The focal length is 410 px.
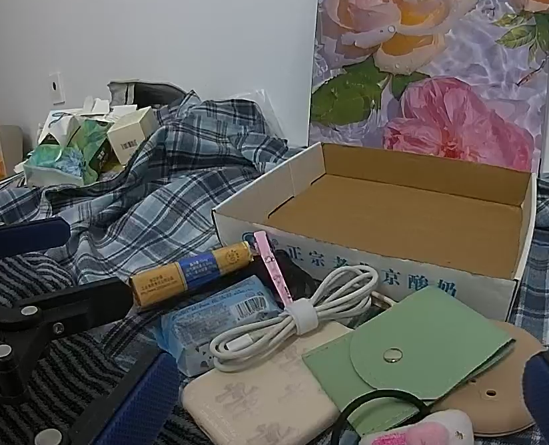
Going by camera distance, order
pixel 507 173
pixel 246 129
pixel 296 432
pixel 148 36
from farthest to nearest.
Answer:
1. pixel 148 36
2. pixel 246 129
3. pixel 507 173
4. pixel 296 432

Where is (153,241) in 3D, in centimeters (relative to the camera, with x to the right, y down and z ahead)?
(-12.2, 1.8, 40.0)

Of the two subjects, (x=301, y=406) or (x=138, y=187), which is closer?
(x=301, y=406)

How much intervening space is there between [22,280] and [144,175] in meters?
0.241

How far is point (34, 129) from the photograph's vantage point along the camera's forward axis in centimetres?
120.1

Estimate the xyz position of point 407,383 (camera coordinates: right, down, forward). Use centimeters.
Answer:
(6.2, 7.9, 18.0)

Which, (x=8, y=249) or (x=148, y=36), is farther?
(x=148, y=36)

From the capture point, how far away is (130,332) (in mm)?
269

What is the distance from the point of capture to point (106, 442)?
71 mm

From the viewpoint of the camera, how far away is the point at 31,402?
7.49 inches

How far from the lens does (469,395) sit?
171 millimetres

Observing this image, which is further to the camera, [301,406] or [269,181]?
[269,181]

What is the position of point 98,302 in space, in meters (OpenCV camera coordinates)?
(-0.075, 0.032, 0.160)

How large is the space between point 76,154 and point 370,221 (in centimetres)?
40.3

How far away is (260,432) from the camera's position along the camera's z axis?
17.6 cm

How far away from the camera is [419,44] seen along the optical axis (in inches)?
16.77

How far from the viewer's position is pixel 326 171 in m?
0.476

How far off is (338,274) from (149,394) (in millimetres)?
179

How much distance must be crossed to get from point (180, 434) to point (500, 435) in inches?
6.26

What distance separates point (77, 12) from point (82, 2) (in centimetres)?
3.3

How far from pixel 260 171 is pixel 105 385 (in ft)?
1.088

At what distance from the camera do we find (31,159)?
494mm

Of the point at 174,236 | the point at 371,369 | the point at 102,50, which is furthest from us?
the point at 102,50
